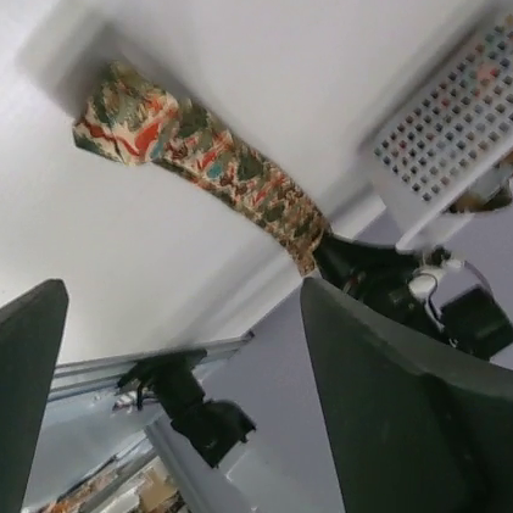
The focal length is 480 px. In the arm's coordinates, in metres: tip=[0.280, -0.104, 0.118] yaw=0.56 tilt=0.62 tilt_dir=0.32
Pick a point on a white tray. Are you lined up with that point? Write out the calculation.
White tray: at (475, 112)
Spot straight below the gripper: (32, 85)
Error right in the image ≈ 0.340 m
Error up in the image ≈ -0.162 m
Image right, in the arm's axes = (cos(yaw), sin(yaw)) = (cos(0.56), sin(0.56)) = (0.847, 0.531)
Image up, in the arm's axes = (-sin(yaw), cos(yaw)) = (-0.531, 0.847)
Move = error right × image right + error up × image up = 0.340 × (0.847, 0.531) + (-0.162) × (-0.531, 0.847) = (0.374, 0.043) m
Target = tip + move = (0.280, -0.104) + (0.374, 0.043) = (0.654, -0.061) m
Distance to move = √(0.374² + 0.043²) = 0.376 m
Lined up (within 0.02 m)? 0.376 ≥ 0.02, so no
